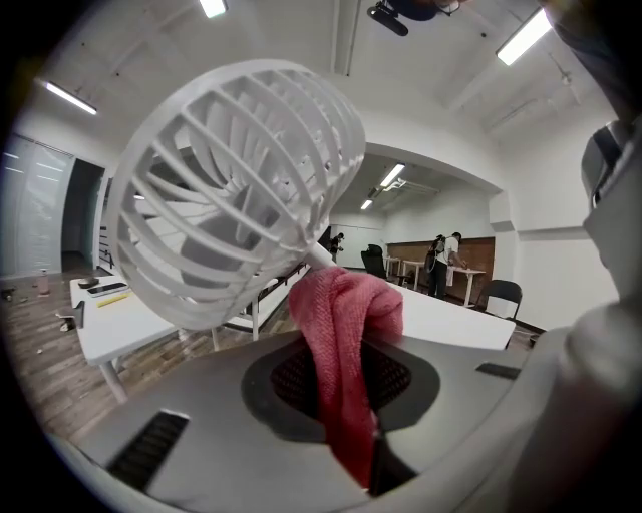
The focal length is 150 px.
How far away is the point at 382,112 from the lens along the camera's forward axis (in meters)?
1.414

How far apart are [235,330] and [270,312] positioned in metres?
0.473

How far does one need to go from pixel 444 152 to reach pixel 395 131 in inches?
27.28

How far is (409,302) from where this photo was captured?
1.806 feet

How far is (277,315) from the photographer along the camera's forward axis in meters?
1.767

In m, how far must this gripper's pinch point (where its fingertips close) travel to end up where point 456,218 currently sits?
3.977

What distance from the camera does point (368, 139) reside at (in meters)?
1.397

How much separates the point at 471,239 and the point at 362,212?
3.811 metres

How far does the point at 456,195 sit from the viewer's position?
281.7 cm

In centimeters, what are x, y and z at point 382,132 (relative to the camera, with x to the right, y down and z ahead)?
(54.7, -132.5, 140.9)

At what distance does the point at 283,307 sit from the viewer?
2.038m

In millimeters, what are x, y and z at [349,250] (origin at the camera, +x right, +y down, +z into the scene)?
(578, 51, 5571)

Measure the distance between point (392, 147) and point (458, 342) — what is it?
71.06 inches

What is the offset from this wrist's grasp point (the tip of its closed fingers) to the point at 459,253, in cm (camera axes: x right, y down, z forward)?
(274.6, 4.6, 263.5)

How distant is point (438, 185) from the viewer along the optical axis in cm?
339.9

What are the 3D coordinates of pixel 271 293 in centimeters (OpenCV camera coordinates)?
(-102.5, 71.3, 230.3)

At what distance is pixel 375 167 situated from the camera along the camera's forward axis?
391.1cm

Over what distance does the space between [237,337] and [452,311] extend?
1.632 meters

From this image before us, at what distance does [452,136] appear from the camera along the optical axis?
145.4 centimetres

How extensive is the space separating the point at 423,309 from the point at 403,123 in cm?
206.9
